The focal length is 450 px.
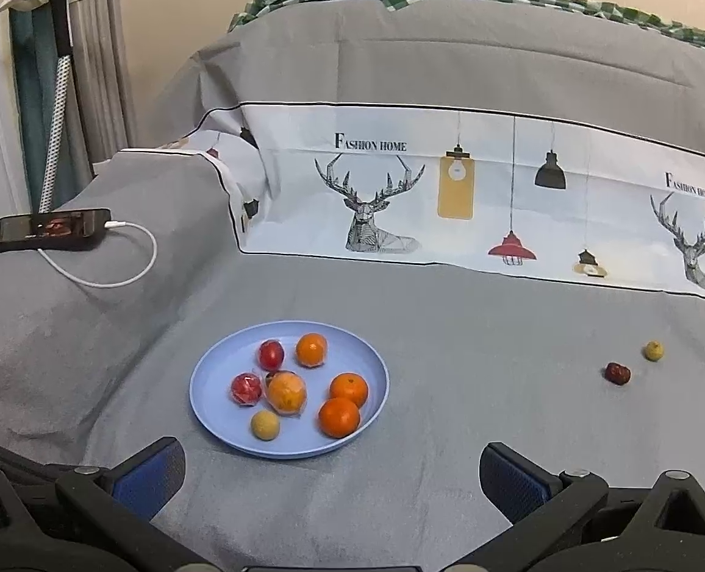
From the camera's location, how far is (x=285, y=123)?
792 mm

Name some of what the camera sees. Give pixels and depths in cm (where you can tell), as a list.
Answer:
- wrapped pale orange fruit [286,393]: 42.1 cm
- small yellow-green fruit [653,350]: 49.5 cm
- small yellowish round fruit [266,425]: 39.8 cm
- black smartphone [45,230]: 42.1 cm
- small dark red fruit [618,373]: 46.2 cm
- white charging cable [111,285]

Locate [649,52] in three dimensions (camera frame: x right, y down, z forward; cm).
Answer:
(55.7, -45.8, 64.3)

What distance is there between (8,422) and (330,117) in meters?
0.70

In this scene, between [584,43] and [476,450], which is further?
[584,43]

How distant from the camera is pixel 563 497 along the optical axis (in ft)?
0.25

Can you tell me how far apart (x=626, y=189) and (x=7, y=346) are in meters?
0.92

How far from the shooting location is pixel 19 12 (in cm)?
69.7

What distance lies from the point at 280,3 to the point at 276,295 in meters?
0.63

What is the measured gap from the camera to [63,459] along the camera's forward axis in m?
0.35

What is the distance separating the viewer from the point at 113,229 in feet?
1.53

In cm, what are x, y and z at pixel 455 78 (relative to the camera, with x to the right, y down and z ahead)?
(18.3, -37.2, 74.1)

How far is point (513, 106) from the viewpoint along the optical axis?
0.73 meters

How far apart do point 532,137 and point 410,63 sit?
25.2 centimetres

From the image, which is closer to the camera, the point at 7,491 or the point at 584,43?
the point at 7,491

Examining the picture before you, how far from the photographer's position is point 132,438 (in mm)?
399

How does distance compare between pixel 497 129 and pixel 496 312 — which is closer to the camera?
pixel 496 312

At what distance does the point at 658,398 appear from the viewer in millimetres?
436
